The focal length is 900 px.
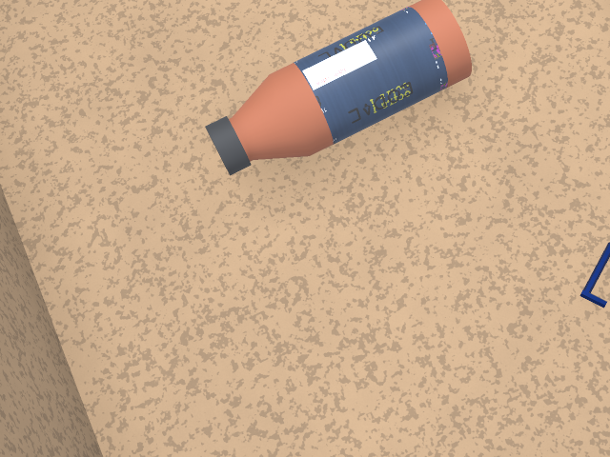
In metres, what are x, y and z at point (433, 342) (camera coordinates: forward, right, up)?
(0.459, 0.066, -0.058)

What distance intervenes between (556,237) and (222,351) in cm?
18.6

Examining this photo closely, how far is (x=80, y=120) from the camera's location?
1.792ft

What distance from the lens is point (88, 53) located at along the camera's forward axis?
1.854 ft

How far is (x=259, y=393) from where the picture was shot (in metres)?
0.462

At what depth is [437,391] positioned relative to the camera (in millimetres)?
449

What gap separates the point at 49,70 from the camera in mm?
564

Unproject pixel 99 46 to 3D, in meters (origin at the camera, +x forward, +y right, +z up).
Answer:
(0.566, -0.128, 0.114)

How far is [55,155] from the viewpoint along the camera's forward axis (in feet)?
1.767

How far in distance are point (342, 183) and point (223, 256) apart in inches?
3.05

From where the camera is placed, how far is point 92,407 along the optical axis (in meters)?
0.473

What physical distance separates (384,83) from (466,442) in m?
0.189

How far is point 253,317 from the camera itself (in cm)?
48.0

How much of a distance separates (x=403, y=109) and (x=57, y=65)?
0.221 metres

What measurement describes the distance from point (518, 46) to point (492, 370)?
195 millimetres

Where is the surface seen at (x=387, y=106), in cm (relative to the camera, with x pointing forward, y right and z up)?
(48.5, 4.4, 6.6)

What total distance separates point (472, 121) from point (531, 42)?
6.3 centimetres

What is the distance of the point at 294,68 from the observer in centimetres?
48.2
